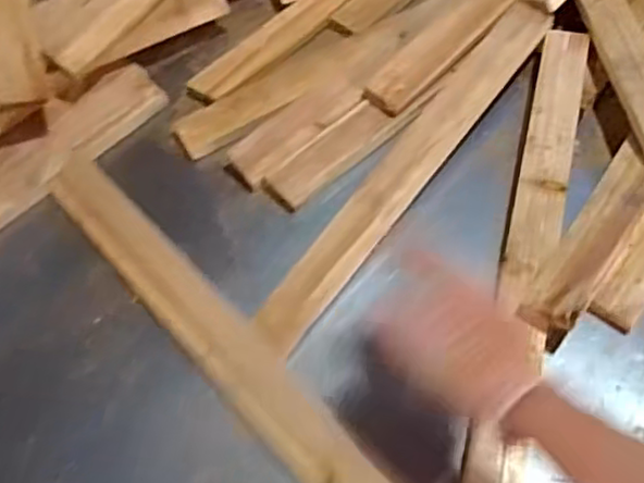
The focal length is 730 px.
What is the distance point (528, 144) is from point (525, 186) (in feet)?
0.168

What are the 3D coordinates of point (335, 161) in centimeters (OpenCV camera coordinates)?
(1.7, -8.8, 78.7)

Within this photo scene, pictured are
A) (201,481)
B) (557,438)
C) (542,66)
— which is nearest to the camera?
(557,438)

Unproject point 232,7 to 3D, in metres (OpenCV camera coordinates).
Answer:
(-0.115, -0.310, 0.952)

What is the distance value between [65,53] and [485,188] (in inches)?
19.54

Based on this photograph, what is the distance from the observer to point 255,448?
0.658 m

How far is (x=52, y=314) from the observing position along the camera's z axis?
76.3 cm

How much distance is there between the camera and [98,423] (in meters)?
0.702

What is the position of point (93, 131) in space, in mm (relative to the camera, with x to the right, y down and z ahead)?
(-258, -129, 858)

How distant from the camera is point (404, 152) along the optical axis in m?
0.763

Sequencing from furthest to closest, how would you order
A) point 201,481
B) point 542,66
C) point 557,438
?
point 542,66
point 201,481
point 557,438

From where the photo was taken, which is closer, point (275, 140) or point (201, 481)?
point (201, 481)

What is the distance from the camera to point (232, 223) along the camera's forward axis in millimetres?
789

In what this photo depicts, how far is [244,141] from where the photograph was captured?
822mm

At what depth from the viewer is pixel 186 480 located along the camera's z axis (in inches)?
26.13

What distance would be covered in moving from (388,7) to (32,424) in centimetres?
61.3

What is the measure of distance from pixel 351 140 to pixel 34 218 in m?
0.353

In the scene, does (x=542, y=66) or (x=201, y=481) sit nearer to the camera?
(x=201, y=481)

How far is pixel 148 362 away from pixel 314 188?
9.36 inches

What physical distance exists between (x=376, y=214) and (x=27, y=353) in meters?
0.362

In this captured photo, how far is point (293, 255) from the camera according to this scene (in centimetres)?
74.6

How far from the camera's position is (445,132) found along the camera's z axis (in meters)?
0.760
